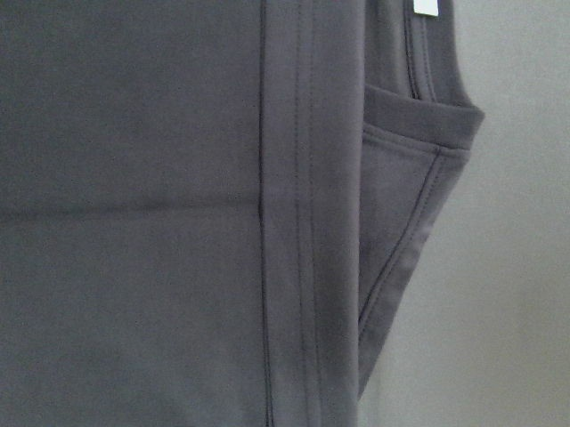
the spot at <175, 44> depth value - 165mm
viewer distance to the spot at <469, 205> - 186mm
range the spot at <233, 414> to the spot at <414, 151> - 134mm
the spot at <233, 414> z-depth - 170mm
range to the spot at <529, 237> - 190mm
